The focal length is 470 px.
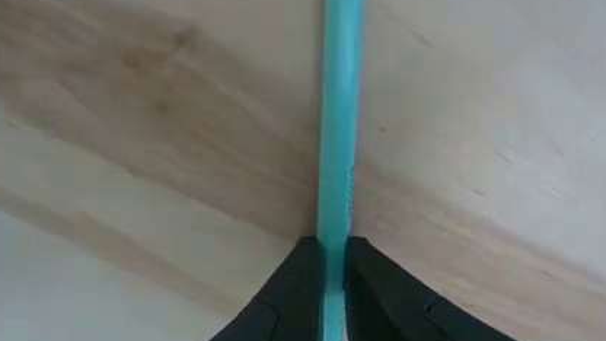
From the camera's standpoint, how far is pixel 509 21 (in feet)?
0.30

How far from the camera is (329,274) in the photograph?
0.316 ft

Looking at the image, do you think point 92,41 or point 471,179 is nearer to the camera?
point 92,41

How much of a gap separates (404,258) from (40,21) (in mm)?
85

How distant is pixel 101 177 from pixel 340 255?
50 mm

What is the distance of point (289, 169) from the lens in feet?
0.31

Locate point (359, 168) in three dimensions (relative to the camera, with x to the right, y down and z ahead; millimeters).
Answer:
(11, 0, 97)

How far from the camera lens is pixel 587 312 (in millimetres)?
120

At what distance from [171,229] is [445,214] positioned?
58mm

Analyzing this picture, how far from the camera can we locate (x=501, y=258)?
0.362 feet

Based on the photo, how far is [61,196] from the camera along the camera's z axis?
0.286 feet

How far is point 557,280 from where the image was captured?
115 mm

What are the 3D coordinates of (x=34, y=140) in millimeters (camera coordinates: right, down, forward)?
(-49, -5, 83)

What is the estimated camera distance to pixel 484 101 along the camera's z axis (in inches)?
3.82

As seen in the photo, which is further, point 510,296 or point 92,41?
point 510,296

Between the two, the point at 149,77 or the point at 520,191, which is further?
the point at 520,191

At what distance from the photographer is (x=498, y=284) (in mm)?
113

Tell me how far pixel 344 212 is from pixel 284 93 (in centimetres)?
2.7

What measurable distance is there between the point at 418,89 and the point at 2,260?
8.8 cm

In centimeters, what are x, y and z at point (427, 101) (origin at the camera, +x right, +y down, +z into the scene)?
(2.5, -1.4, 9.5)
